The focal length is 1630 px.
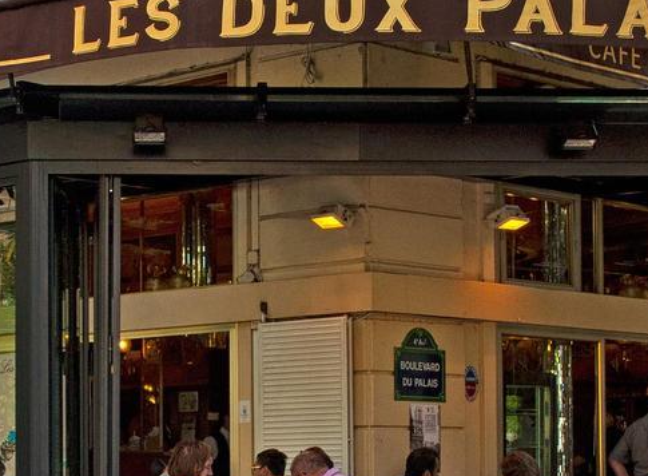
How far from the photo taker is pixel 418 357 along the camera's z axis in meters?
12.4

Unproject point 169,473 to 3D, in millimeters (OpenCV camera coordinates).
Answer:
(-944, 1434, 9804)

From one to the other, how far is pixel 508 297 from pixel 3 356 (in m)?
4.61

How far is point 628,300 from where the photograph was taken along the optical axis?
1429 centimetres

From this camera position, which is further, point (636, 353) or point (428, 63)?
point (636, 353)

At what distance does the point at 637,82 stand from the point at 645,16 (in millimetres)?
4758

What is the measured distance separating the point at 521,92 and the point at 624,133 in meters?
0.72

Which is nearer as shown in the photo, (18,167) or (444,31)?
(444,31)

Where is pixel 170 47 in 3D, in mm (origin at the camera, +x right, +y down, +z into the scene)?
(-792, -975, 8448)

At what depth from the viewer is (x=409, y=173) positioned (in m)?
9.80

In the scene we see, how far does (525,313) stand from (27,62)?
19.2ft

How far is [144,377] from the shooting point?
44.0ft

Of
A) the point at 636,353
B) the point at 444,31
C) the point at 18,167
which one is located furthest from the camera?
the point at 636,353

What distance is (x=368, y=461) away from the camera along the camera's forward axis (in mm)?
12014

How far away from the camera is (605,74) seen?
12737 mm

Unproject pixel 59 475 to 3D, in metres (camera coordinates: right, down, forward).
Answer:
(-1.60, 1.43, 9.71)

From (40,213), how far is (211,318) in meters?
3.36

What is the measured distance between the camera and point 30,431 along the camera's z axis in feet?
31.7

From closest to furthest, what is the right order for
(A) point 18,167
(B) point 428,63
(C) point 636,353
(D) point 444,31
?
(D) point 444,31, (A) point 18,167, (B) point 428,63, (C) point 636,353

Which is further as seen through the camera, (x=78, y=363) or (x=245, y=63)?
(x=245, y=63)

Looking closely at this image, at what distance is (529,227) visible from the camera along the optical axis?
44.9ft

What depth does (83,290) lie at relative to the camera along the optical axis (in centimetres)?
1000

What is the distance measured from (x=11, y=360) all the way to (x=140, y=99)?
1809 millimetres
